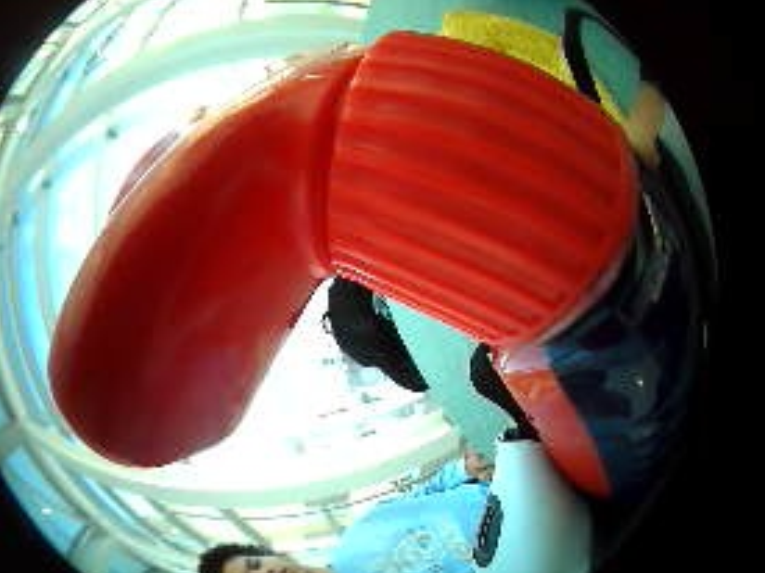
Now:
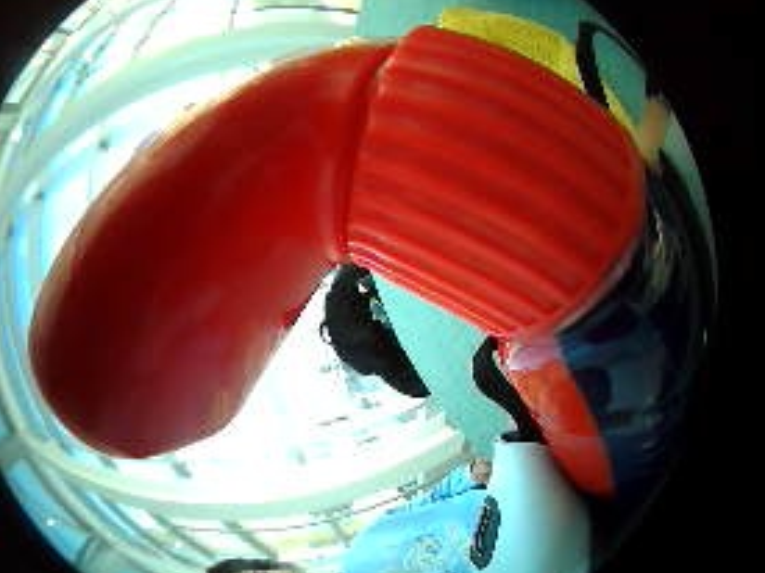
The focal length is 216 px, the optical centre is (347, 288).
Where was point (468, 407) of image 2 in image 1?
[466, 404]
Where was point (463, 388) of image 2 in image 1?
[461, 385]
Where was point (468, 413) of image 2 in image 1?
[466, 409]
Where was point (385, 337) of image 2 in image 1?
[386, 330]
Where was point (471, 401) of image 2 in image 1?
[469, 399]
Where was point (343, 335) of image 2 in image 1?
[344, 328]
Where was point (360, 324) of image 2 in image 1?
[361, 316]
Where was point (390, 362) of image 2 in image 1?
[391, 356]
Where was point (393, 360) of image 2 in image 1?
[393, 353]
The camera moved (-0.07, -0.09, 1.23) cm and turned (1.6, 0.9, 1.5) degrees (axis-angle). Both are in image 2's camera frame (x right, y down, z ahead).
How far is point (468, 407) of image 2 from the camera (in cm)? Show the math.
Match in image 1: (466, 404)
Lens distortion: too large to triangulate
Depth by eye ≈ 30.6 cm
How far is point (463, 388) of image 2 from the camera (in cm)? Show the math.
Match in image 1: (461, 385)
Lens distortion: too large to triangulate
Depth by eye ≈ 31.2 cm
